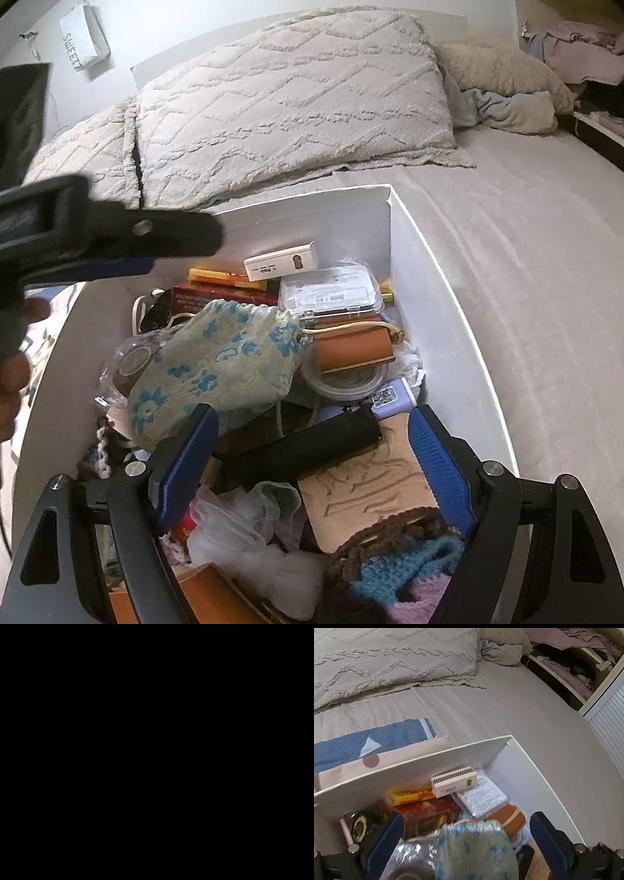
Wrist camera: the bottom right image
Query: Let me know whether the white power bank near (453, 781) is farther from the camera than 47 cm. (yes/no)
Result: No.
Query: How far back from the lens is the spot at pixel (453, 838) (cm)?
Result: ~14.2 cm.
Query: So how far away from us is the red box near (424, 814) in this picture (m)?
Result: ~0.165 m.
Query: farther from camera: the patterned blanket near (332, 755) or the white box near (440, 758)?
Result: The patterned blanket.
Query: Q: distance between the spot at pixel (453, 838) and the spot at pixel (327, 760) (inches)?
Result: ~9.2 in.
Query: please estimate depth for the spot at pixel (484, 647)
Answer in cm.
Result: ~68.3 cm.
